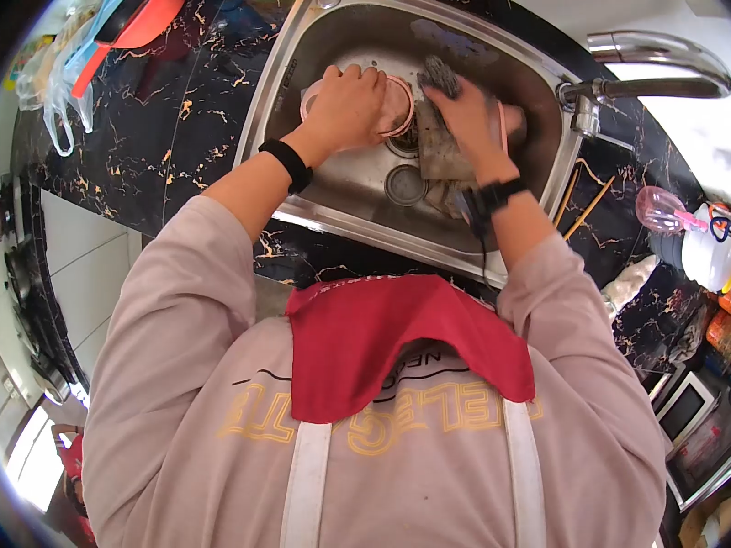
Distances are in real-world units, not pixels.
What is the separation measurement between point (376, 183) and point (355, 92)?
0.867 ft

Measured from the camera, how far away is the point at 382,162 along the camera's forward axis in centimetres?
54.0

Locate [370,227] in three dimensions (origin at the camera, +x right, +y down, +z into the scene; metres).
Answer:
(0.007, -0.066, 0.397)

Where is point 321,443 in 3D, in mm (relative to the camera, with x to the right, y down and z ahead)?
(-27, 96, 138)

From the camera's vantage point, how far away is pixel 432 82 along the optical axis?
0.313 metres

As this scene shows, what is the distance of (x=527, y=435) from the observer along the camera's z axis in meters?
0.129

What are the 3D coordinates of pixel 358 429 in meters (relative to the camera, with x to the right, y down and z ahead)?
(-0.006, 0.096, 0.155)

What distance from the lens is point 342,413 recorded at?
0.158 m

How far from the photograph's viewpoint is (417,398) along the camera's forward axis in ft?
0.535

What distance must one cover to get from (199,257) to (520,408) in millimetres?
262

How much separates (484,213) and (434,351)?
201 millimetres

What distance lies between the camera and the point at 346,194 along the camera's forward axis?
568mm

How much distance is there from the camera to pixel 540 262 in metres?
0.258

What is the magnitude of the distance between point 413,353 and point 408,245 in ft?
0.712

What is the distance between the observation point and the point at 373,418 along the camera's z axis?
0.547 feet

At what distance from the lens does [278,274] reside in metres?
0.441
